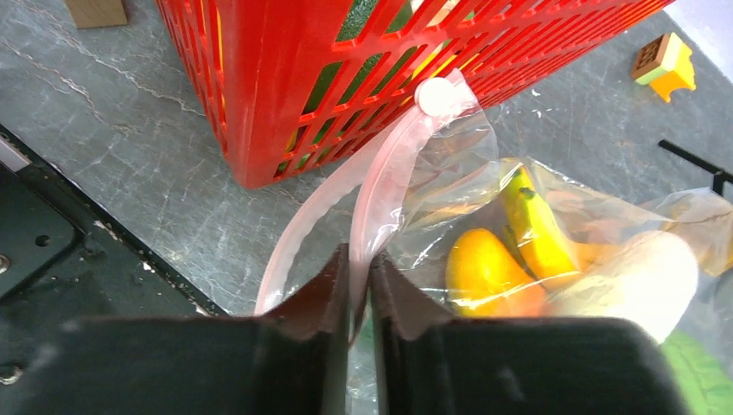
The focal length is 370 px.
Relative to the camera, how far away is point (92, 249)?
0.682 ft

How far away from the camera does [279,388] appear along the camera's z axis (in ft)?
0.145

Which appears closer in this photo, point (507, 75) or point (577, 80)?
point (507, 75)

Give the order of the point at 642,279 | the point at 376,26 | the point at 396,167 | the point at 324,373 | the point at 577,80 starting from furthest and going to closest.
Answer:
the point at 577,80
the point at 642,279
the point at 396,167
the point at 376,26
the point at 324,373

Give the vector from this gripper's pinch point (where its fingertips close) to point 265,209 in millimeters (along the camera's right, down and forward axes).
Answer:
(-65, -16, 101)

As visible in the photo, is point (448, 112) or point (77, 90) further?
point (77, 90)

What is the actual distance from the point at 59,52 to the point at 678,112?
654 mm

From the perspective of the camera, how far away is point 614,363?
0.031 m

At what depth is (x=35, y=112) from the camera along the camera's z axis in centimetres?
21.6

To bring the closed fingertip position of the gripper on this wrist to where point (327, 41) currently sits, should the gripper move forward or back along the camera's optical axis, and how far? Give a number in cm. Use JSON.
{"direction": "back", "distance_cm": 4.9}

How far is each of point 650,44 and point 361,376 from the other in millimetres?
547

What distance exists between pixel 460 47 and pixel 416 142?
0.042 metres

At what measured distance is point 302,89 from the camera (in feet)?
0.399

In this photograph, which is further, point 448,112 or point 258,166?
point 258,166

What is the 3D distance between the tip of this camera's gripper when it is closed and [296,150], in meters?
0.069

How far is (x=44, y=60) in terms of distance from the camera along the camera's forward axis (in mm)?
226

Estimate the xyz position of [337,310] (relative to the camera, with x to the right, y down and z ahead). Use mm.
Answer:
(-7, 25, 91)

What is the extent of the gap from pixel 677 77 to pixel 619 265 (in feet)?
1.221

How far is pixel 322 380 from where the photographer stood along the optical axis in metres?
0.065

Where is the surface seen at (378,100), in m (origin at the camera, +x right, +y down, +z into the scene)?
(0.006, -0.049, 0.171)

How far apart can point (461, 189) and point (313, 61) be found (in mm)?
102

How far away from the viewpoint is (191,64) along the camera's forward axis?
0.694 feet

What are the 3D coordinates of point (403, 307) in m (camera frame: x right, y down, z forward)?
(0.009, 0.022, 0.084)

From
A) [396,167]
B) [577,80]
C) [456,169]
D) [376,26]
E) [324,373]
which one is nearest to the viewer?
[324,373]

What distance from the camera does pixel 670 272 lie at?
227 mm

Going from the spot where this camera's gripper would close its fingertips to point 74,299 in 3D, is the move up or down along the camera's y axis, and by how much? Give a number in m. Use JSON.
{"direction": "down", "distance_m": 0.032}

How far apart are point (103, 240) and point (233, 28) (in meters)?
0.178
